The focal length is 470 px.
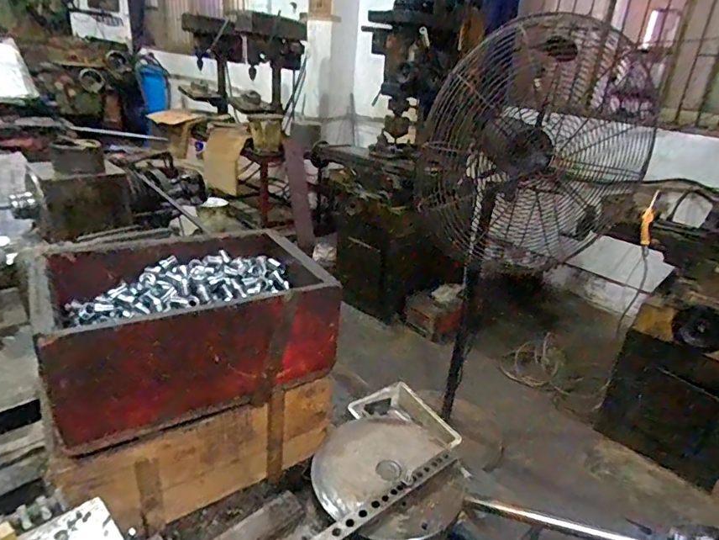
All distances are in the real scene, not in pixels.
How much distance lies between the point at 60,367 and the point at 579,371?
92.01 inches

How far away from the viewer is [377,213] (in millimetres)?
2639

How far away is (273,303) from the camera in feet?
2.01

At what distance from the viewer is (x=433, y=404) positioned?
198.8 centimetres

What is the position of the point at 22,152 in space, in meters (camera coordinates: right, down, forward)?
(-1.635, -0.572, 2.426)

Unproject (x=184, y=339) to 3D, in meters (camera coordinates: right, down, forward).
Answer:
(-0.200, 0.080, 0.560)

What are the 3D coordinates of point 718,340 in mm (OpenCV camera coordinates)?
(1318, 257, 1646)

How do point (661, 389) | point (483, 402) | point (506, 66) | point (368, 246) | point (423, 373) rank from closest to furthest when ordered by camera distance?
point (506, 66)
point (661, 389)
point (483, 402)
point (423, 373)
point (368, 246)

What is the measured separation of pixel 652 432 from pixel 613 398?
0.648ft

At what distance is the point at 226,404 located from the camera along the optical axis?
25.13 inches

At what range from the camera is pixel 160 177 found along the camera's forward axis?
1.34 metres

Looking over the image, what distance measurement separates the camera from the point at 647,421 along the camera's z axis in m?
1.84

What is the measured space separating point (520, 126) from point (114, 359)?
3.663ft

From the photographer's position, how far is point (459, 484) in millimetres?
583

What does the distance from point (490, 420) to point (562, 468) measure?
1.028 feet

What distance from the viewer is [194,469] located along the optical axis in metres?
0.66

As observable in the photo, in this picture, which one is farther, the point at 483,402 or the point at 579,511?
the point at 483,402

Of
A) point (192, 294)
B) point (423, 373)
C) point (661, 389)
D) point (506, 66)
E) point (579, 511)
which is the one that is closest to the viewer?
point (192, 294)

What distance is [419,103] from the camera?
2.40 metres

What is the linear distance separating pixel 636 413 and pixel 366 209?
5.394ft

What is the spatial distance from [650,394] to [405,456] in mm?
1648

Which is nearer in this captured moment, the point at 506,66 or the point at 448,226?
the point at 506,66

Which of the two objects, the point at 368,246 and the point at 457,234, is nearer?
the point at 457,234
